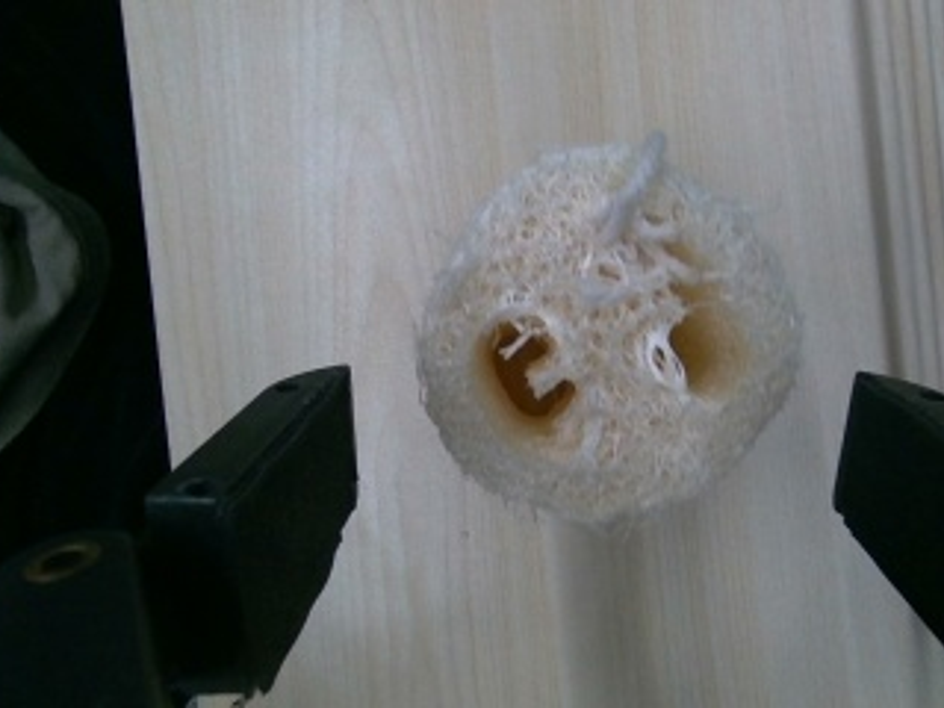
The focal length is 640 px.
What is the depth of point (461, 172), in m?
0.18
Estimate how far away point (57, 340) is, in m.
0.28
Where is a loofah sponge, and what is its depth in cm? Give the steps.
Location: (609, 331)
Edges: (477, 479), (730, 206)
Apparent size = √((730 - 477)² + (479 - 206)²) = 372 px
Actual size ≈ 5.9 cm
Distance from the camera = focal length · actual size / apparent size = 640 · 5.9 / 372 = 10.2 cm
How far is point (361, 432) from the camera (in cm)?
18.4
